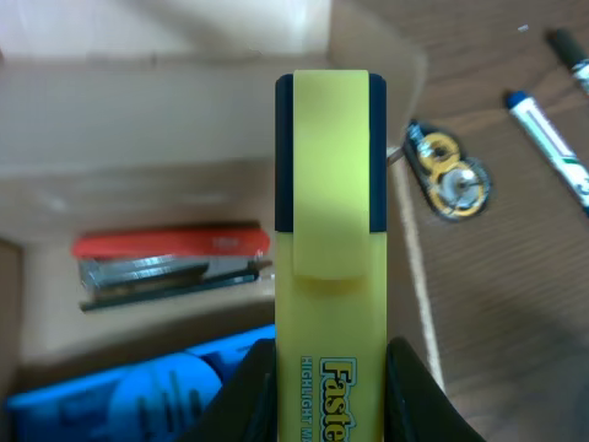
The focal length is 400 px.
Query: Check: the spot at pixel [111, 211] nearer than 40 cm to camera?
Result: yes
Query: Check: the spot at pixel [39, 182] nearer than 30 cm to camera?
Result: yes
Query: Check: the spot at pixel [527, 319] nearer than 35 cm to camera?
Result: yes
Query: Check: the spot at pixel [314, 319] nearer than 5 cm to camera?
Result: no
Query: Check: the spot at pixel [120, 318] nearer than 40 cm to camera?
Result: yes
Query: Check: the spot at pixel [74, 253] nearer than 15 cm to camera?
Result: no
